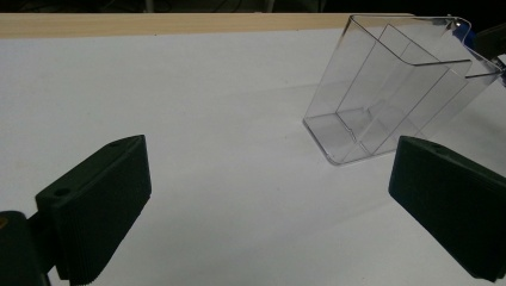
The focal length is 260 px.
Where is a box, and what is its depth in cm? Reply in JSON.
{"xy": [387, 89], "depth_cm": 16.4}
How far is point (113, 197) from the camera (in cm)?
7.3
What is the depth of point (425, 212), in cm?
8.5
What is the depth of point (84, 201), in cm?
6.2
